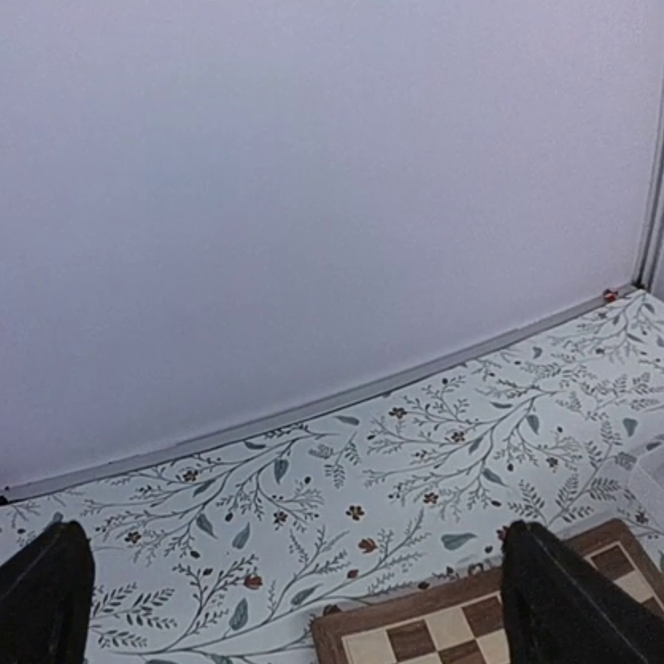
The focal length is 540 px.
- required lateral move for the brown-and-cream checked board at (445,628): right
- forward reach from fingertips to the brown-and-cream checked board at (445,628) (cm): 13.3
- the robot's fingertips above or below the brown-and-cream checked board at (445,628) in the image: above
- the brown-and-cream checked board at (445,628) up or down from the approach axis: down
